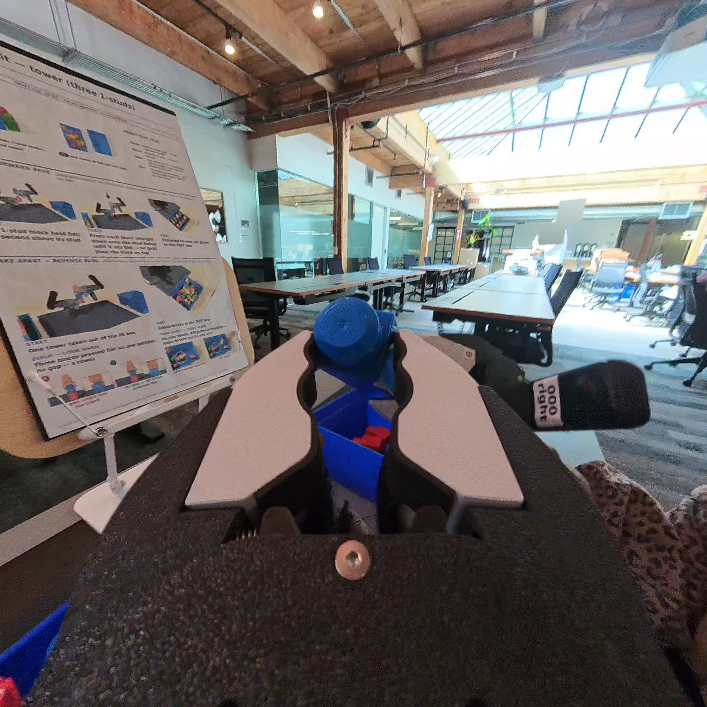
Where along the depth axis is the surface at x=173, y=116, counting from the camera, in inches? About 19.3 in from the camera.
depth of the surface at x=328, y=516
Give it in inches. It's roughly 17.2 in from the lens.
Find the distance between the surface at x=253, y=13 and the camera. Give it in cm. It's about 287.1 cm away.
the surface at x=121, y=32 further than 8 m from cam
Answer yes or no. no
